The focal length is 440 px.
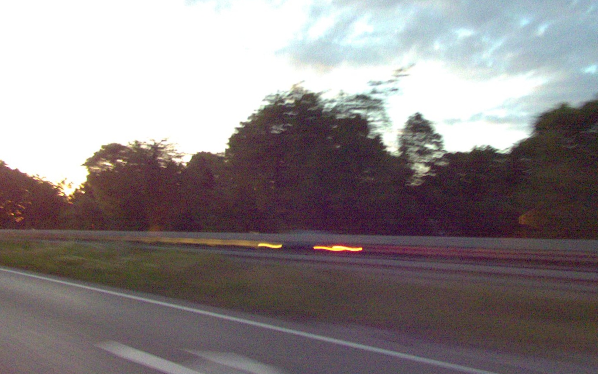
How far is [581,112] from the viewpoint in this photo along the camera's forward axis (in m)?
32.1

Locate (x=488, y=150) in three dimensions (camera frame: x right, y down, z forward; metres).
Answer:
(16.24, -3.00, 37.75)

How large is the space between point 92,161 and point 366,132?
2692 centimetres

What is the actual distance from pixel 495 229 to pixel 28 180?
2297 inches

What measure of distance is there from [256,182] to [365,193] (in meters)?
7.54

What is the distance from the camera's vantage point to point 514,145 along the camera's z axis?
33190 mm

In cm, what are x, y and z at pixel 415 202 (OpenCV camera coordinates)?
(815, 108, 3057)

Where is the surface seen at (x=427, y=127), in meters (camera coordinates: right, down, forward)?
(9.96, -4.49, 34.36)

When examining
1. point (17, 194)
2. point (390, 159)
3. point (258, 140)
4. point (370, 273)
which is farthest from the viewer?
point (17, 194)

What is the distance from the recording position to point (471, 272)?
789 centimetres

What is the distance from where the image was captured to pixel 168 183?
35.3m

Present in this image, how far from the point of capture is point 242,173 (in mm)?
28399

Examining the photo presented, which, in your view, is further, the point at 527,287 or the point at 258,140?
the point at 258,140

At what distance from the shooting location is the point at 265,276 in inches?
352

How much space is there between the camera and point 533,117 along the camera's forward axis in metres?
33.9

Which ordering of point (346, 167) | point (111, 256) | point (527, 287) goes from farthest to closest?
1. point (346, 167)
2. point (111, 256)
3. point (527, 287)

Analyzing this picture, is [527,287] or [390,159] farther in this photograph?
[390,159]

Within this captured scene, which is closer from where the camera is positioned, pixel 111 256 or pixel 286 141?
pixel 111 256

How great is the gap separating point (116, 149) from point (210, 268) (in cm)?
3356

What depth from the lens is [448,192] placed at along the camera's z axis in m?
31.3

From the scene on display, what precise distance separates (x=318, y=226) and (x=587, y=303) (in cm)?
2032

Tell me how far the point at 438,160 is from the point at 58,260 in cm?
2715

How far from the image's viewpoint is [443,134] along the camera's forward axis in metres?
32.7
